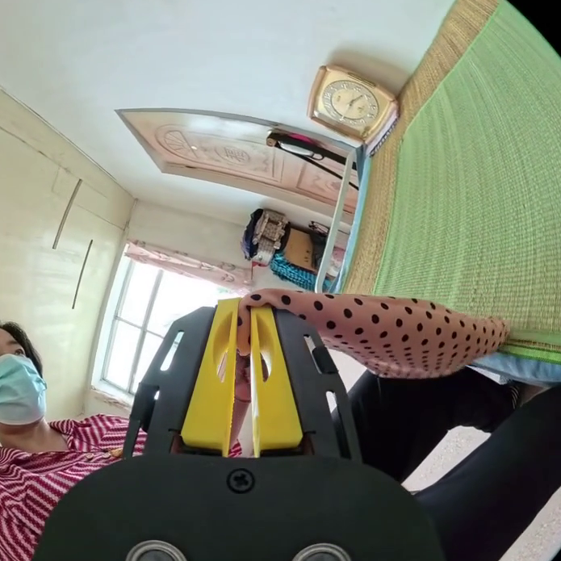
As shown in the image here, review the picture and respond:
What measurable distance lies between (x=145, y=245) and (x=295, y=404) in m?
3.568

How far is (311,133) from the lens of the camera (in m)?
1.260

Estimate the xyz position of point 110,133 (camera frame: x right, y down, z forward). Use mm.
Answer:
(-1495, -1465, 1491)

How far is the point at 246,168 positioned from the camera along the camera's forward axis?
196.0cm

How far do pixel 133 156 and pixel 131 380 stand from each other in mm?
3414

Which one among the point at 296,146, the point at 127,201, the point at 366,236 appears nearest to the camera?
the point at 366,236

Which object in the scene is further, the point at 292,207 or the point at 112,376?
the point at 112,376

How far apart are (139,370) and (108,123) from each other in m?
3.508

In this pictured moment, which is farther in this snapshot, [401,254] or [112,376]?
[112,376]

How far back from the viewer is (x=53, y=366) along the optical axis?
6.138 feet

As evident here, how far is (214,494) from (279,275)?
2.971 m

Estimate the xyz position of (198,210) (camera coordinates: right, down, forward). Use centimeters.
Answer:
(-113.9, -103.9, 305.9)

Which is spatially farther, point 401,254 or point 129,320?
point 129,320

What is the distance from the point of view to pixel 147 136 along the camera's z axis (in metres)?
1.598

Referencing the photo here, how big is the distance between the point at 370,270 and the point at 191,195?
8.486 ft

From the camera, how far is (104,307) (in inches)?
112.57

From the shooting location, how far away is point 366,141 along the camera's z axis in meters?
1.078

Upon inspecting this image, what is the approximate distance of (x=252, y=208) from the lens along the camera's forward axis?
260.3cm

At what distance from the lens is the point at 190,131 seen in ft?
4.860

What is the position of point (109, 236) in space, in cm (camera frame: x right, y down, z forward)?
(-247.2, -73.9, 269.1)

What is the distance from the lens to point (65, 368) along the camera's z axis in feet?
6.944

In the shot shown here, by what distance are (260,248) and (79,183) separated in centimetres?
233.3

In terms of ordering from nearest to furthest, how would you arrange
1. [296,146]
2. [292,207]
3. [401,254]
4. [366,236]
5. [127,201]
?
[401,254] < [366,236] < [296,146] < [292,207] < [127,201]
